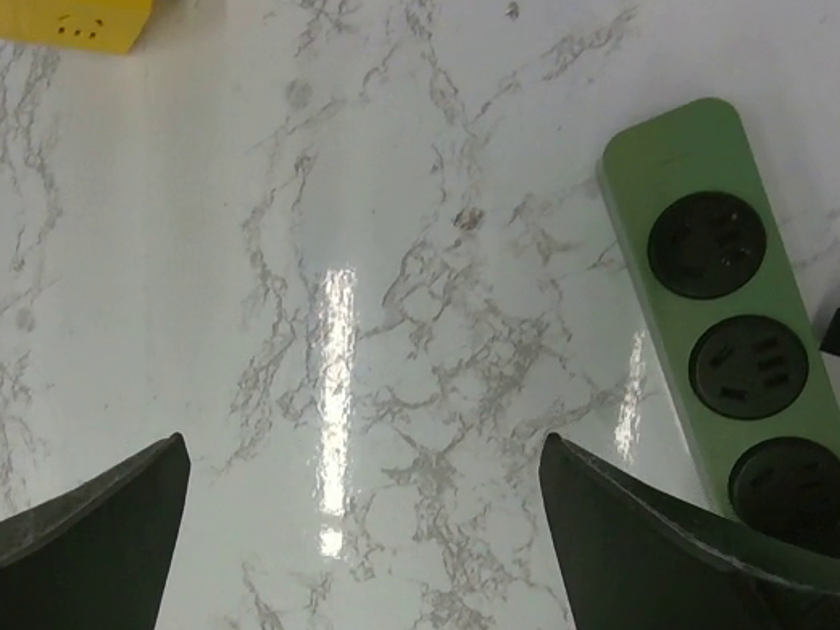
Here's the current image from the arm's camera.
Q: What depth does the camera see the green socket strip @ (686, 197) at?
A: Roughly 8.5 inches from the viewpoint.
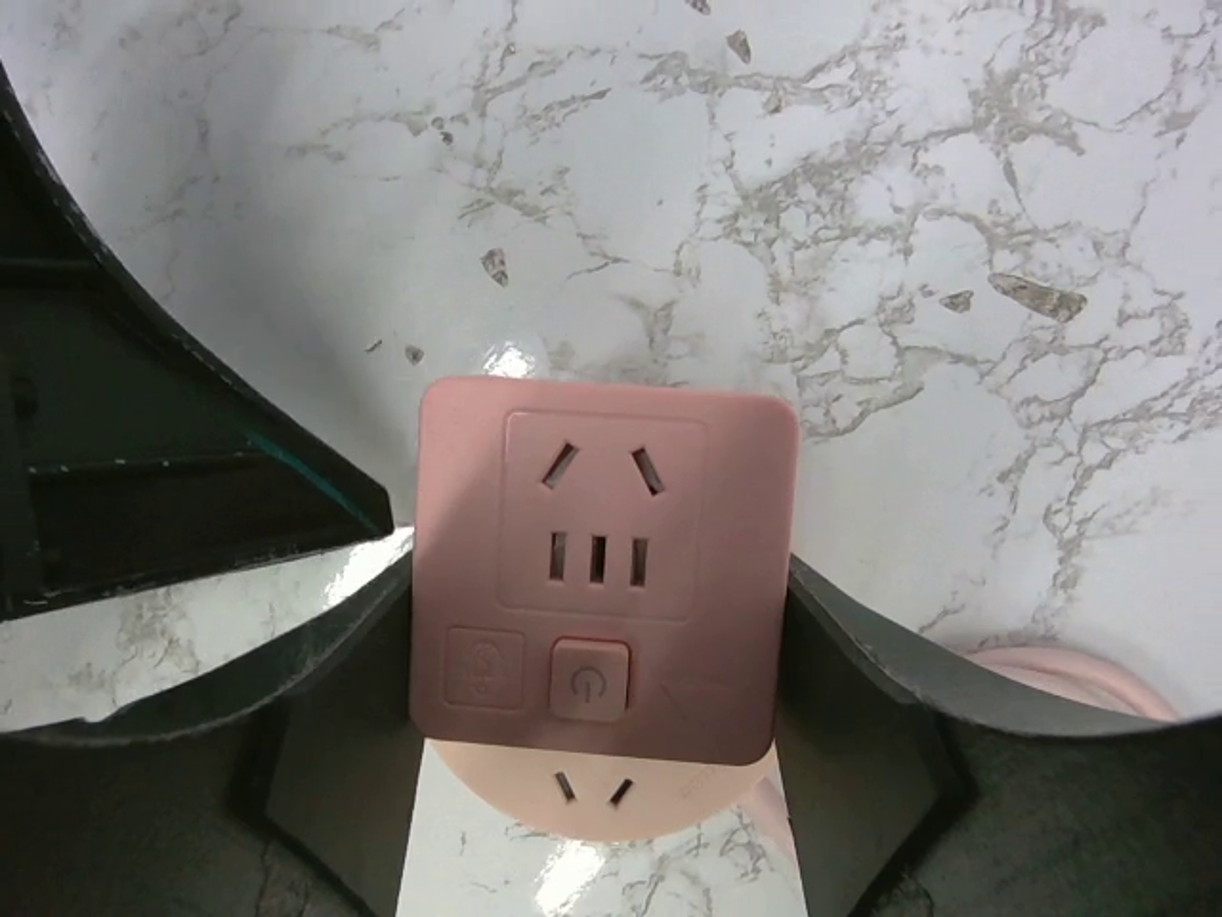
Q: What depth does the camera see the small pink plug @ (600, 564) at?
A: Roughly 4.6 inches from the viewpoint.
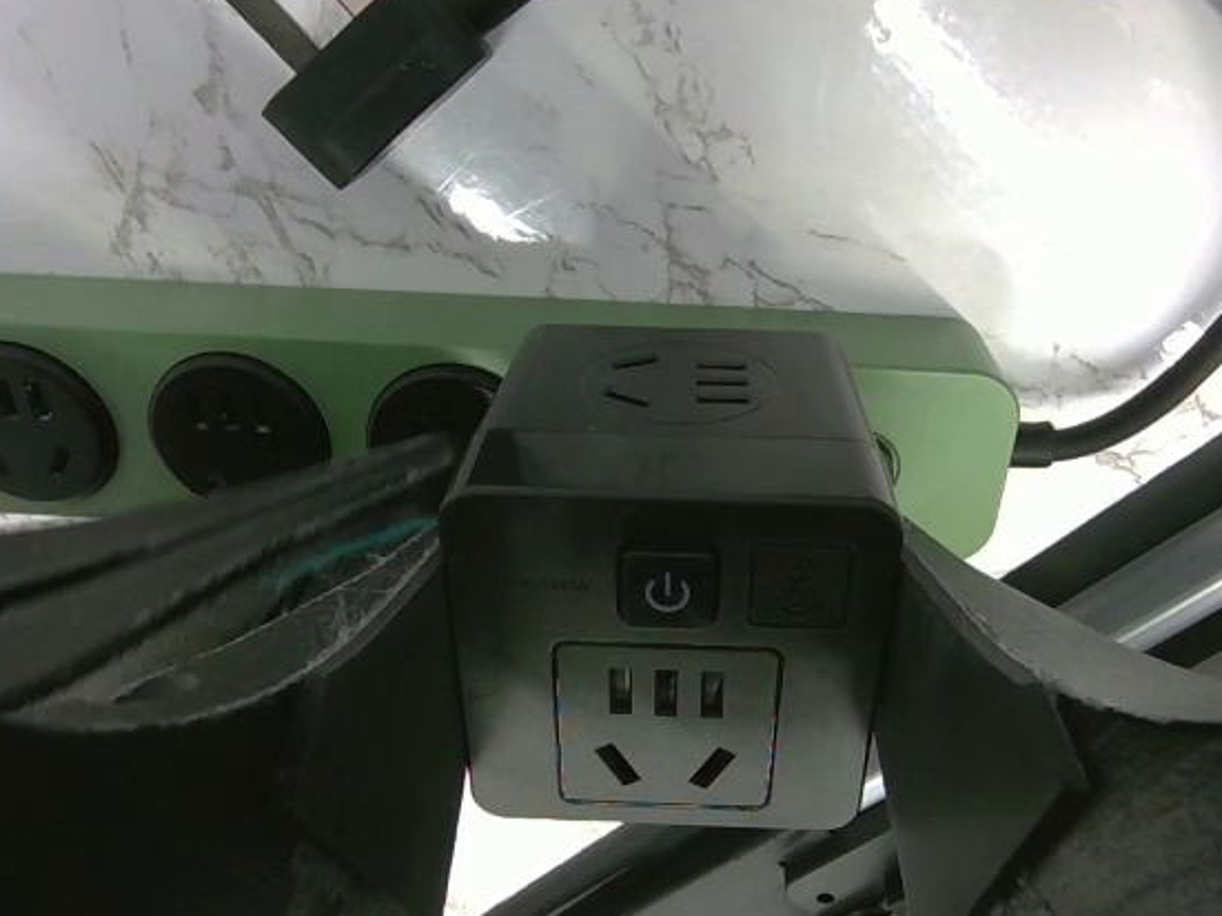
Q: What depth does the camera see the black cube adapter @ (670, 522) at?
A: Roughly 4.2 inches from the viewpoint.
